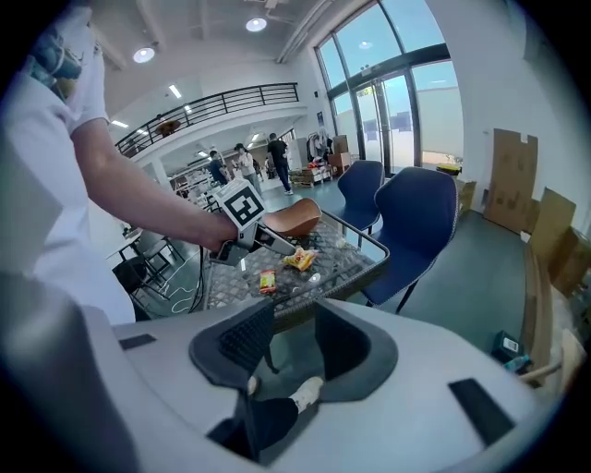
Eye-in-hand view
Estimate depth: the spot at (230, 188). The depth is 22.6 centimetres.
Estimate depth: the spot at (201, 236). The depth is 22.7 centimetres.
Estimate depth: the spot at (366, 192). The depth is 90.9 centimetres.
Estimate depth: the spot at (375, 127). The depth is 262.0 centimetres.
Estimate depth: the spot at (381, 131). The depth is 253.4 centimetres.
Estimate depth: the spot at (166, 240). The depth is 172.9 centimetres.
